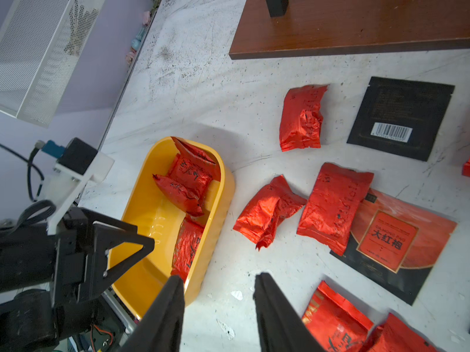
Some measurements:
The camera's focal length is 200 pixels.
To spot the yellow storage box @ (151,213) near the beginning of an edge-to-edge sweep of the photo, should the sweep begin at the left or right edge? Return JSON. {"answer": "left"}
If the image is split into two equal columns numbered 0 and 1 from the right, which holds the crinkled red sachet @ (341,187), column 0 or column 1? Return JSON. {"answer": "column 0"}
